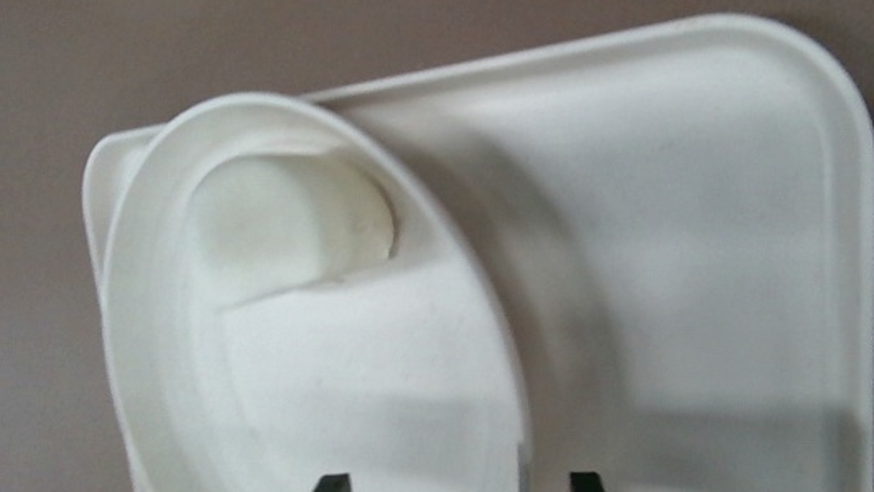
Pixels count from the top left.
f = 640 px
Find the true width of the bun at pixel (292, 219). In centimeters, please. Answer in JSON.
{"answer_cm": 4}
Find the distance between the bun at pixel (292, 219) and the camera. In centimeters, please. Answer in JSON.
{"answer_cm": 18}
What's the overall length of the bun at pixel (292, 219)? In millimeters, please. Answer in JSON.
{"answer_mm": 57}
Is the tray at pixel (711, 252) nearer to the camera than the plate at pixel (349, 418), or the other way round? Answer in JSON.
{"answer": "tray"}
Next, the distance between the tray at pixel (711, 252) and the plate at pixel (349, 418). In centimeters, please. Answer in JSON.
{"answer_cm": 15}
